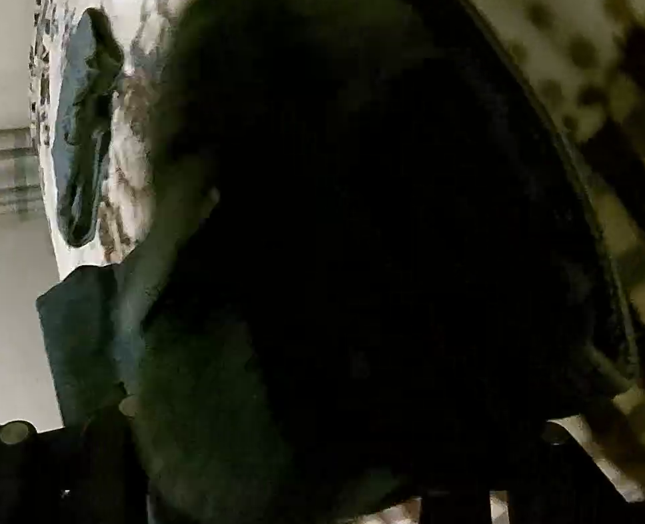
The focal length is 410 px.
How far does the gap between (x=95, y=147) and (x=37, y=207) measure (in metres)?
1.596

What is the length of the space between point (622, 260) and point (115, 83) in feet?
1.835

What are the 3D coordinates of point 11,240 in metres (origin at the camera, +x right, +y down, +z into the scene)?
(-1.634, -0.074, 1.656)

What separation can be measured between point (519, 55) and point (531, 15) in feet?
0.063

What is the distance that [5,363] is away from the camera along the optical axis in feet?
4.852

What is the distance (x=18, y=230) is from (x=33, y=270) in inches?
11.46

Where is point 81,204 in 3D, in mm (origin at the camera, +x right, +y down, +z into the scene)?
(-371, -83, 537)

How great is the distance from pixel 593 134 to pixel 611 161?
0.013 meters

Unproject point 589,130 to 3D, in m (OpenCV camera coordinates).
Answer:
(0.106, -0.048, 0.127)

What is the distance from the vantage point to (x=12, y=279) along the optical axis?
172.8 cm

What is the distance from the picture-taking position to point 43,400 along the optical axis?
4.934 ft

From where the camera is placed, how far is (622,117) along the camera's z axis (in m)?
0.115

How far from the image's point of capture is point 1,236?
159.5 cm

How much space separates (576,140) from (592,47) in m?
0.039

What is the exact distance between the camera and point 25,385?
1488mm

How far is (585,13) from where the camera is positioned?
11.3 centimetres

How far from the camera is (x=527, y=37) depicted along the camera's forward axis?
13.4cm

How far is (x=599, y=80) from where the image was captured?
118mm
